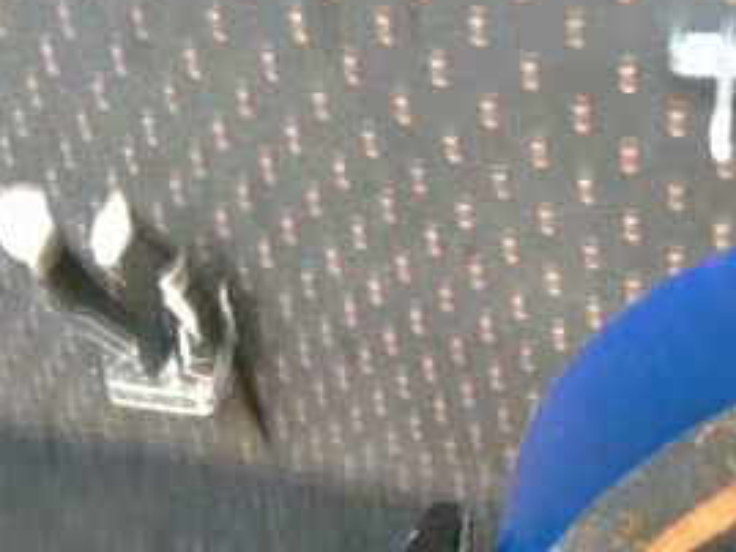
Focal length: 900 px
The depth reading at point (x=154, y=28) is twenty-seven centimetres.
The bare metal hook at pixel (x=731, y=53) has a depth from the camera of twenty-one centimetres.
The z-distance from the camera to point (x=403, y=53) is twenty-four centimetres.
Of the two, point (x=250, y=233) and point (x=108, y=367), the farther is point (x=108, y=367).
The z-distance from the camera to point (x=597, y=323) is twenty-nine centimetres.
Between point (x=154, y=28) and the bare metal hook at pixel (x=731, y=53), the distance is sixteen centimetres.
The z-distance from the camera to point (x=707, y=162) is twenty-three centimetres.
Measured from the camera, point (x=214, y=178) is thirty-one centimetres away.
